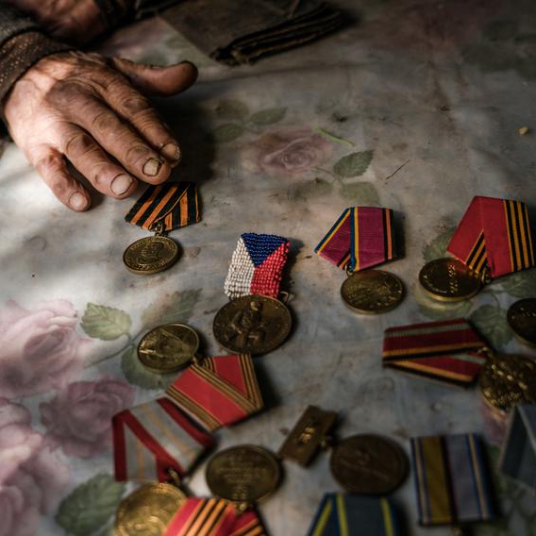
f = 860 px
Question: The orange and black striped ribbon at (166, 207) and the gold colored disc at (252, 325): which is further from the camera?
Answer: orange and black striped ribbon

Question: Which is nearer to the camera, would you say: the spot at (288, 260) or the spot at (276, 13)?
Answer: spot at (288, 260)

Question: the depth at the spot at (129, 148)? Give it in centimeters. Digits only.
Answer: 46.6

Question: In this picture, how far from the camera is the spot at (403, 313)? Give it in centimeters. Digits only.
Answer: 40.0

Question: How far is the gold colored disc at (252, 325) located from the spot at (403, 313)? Give it in centimeters. Digits only.
Answer: 7.1

Question: What is the true 3D distance from the orange and black striped ribbon at (166, 207) to the spot at (129, 148)? Give it in centimeters. Digits only.
Answer: 3.7

